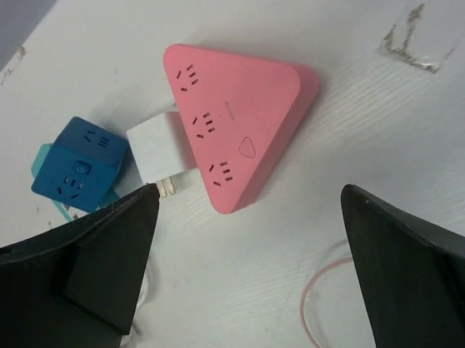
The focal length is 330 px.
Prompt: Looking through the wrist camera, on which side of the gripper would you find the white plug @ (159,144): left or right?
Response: left

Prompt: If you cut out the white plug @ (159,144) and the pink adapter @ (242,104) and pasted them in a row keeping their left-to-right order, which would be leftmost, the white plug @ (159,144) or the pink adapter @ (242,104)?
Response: the white plug

